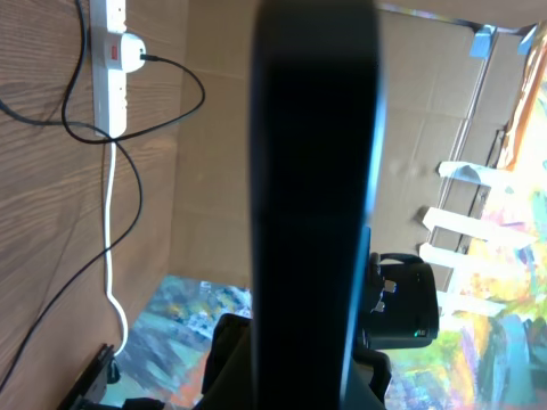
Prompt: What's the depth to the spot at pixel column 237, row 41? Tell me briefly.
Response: Maybe 36.5 inches.

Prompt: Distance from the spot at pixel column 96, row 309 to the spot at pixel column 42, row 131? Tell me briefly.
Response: My estimate is 14.0 inches.

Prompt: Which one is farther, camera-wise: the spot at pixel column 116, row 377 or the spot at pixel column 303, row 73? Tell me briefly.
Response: The spot at pixel column 116, row 377 is deeper.

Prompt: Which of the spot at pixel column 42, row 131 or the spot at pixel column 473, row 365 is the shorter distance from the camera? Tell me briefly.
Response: It looks like the spot at pixel column 42, row 131 is nearer.

